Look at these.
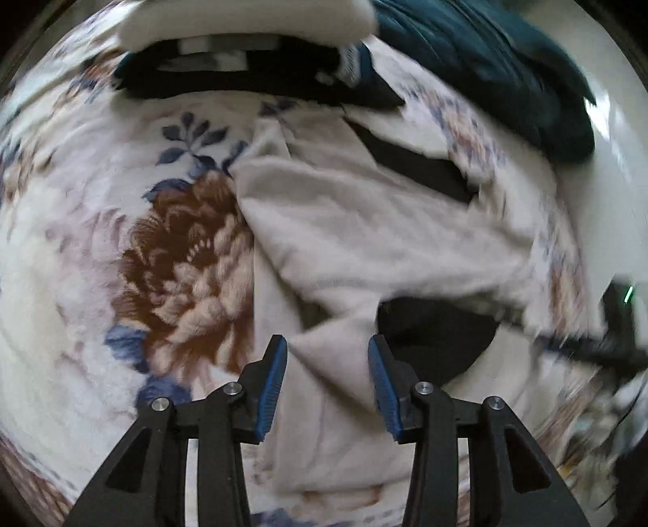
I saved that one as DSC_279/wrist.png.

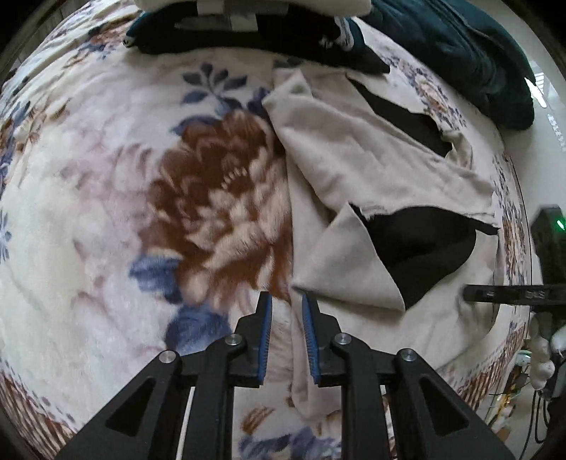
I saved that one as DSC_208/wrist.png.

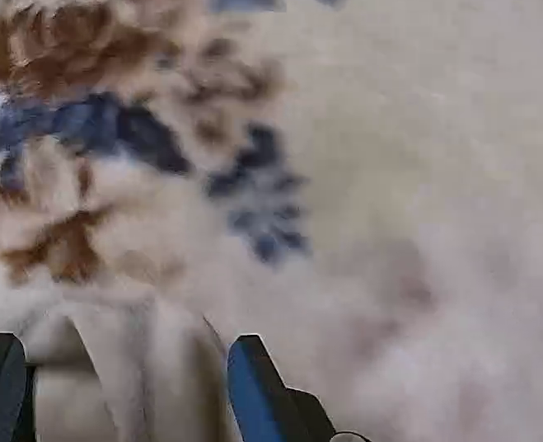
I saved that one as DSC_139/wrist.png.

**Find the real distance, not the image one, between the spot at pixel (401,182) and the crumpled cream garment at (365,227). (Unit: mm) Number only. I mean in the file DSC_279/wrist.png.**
67

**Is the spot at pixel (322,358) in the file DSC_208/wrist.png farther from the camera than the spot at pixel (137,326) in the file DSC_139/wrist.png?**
No.

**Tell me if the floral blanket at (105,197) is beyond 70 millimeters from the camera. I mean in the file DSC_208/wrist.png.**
Yes.

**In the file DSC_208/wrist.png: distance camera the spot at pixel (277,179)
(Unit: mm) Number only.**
153

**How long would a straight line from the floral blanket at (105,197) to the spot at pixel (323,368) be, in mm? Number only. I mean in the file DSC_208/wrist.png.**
170

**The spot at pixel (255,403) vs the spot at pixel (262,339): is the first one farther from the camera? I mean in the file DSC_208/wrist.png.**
Yes.

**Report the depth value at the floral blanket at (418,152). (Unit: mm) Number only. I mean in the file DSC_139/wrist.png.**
146

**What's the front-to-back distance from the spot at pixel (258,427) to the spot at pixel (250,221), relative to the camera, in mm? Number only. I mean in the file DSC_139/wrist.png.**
57

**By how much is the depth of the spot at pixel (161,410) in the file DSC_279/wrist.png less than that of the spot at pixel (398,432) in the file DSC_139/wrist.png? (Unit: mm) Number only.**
84

